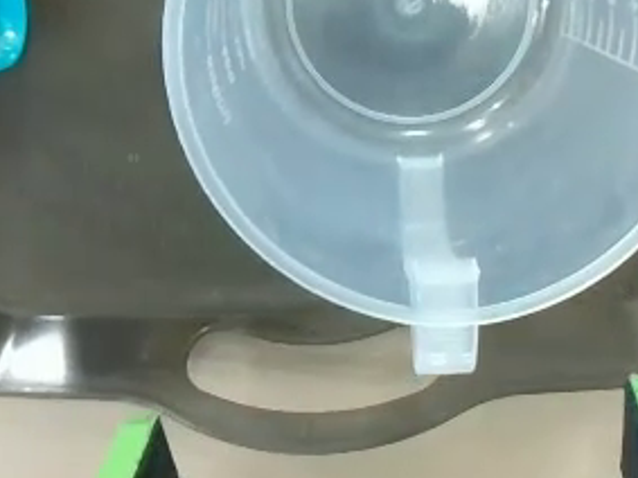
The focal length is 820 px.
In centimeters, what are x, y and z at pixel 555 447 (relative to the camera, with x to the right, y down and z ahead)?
(8.9, 7.9, 29.4)

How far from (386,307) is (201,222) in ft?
0.420

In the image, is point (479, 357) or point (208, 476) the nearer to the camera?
point (479, 357)

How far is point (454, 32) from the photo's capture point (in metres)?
0.235

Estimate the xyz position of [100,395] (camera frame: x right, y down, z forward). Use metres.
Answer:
(-0.072, 0.053, 0.263)

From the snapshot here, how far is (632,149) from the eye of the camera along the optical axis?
0.487 feet

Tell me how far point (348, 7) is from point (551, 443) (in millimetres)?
175

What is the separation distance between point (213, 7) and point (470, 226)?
0.074m

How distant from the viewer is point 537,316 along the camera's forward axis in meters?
0.268

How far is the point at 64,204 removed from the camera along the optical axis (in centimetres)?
26.4

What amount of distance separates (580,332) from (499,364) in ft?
0.100

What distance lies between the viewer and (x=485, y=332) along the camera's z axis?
266 mm

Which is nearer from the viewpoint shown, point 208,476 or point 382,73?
point 382,73

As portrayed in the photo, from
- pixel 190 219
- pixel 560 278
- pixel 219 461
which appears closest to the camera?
pixel 560 278

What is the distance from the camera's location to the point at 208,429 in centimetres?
25.5

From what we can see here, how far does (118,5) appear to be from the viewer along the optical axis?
0.782 feet

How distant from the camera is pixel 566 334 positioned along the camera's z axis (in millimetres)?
263

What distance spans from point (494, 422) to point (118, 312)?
0.141 m

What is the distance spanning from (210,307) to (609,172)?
158 mm

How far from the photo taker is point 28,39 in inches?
9.51

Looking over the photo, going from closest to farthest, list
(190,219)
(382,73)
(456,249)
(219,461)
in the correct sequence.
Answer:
(456,249) < (382,73) < (190,219) < (219,461)

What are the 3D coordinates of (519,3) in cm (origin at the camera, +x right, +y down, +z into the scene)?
(5.9, -6.8, 22.7)

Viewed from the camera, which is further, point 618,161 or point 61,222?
point 61,222
